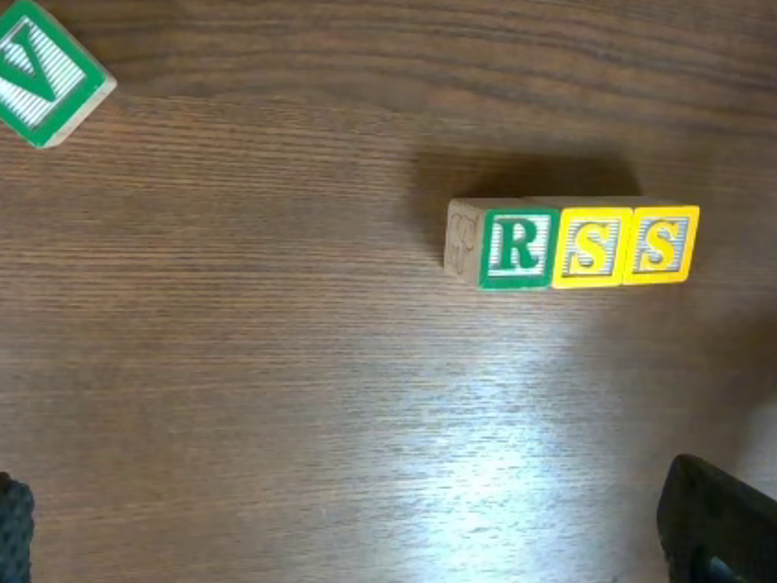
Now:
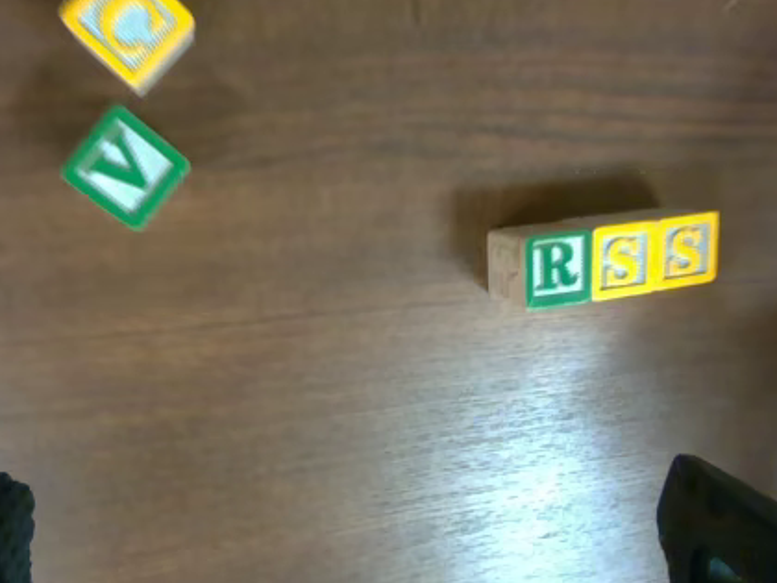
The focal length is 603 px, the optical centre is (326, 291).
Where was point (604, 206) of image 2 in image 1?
[579, 186]
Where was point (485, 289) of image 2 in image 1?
[439, 262]
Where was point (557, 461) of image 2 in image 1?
[498, 455]
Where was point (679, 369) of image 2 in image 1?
[639, 371]
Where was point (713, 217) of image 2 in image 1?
[693, 212]
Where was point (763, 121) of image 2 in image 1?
[765, 114]
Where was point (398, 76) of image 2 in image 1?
[367, 10]
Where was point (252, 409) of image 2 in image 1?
[169, 365]
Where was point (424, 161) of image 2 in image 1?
[387, 112]
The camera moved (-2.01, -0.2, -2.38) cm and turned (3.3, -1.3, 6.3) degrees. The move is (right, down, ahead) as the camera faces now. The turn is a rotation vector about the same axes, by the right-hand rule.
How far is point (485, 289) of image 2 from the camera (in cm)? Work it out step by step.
Same point in image 1: (439, 262)
Lens distortion: small
With the camera's turn undone = (439, 262) rotated by (-3.3, 1.3, -6.3) degrees = (451, 284)
Disparity in x = 451 - 485 = -34 px
Pixels from centre = 451 - 326 = 125 px
Depth = (focal length × move right - pixels from centre × move ahead) / disparity = (603 × (-2.01) - 125 × (-2.38)) / (-34) = (-1212.03 - (-297.5)) / (-34) = -914.53 / (-34) = 26.9 cm
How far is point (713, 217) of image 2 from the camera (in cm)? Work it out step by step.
Same point in image 1: (693, 212)
Lens distortion: small
With the camera's turn undone = (693, 212) rotated by (-3.3, 1.3, -6.3) degrees = (700, 205)
Disparity in x = 700 - 713 = -13 px
Pixels from centre = 700 - 326 = 374 px
Depth = (focal length × move right - pixels from centre × move ahead) / disparity = (603 × (-2.01) - 374 × (-2.38)) / (-13) = (-1212.03 - (-890.12)) / (-13) = -321.91 / (-13) = 24.8 cm
